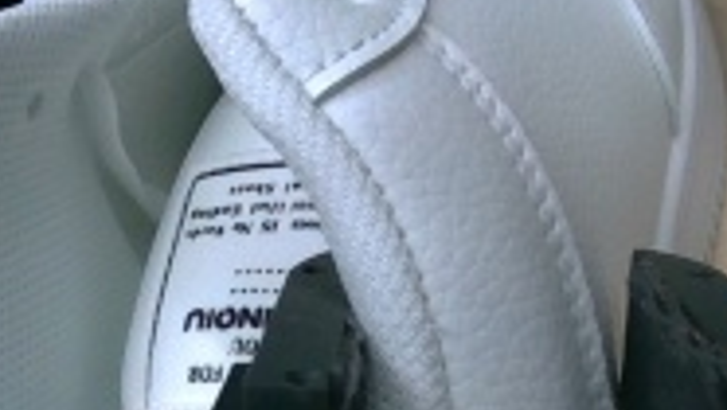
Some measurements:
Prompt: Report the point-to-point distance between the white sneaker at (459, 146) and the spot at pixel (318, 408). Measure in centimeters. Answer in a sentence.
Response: The estimated distance from the spot at pixel (318, 408) to the white sneaker at (459, 146) is 3.5 centimetres.

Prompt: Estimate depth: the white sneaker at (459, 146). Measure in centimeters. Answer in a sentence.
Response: The estimated depth of the white sneaker at (459, 146) from the camera is 9.4 centimetres.

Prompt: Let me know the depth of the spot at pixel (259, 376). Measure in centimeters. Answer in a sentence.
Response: The estimated depth of the spot at pixel (259, 376) from the camera is 7.4 centimetres.

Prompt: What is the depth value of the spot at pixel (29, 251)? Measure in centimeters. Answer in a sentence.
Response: The spot at pixel (29, 251) is at a depth of 12.9 centimetres.

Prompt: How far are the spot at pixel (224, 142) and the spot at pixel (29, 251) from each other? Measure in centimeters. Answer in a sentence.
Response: Taking depth into account, the spot at pixel (224, 142) and the spot at pixel (29, 251) are 3.3 centimetres apart.

